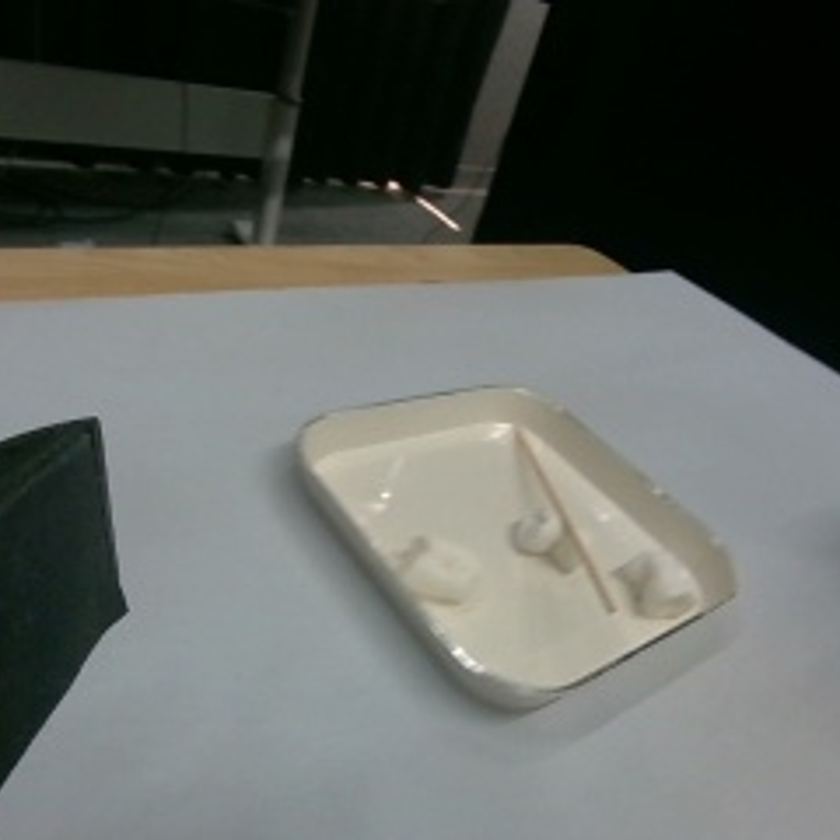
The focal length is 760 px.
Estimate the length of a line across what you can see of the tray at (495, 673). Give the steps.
Real span: about 14.5 cm
Edges: (415, 400), (629, 659)
Span in the image = sqrt((629 - 415)^2 + (659 - 400)^2) = 336 px
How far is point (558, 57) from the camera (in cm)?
132.9
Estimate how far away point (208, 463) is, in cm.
30.6
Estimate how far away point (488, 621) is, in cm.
27.3
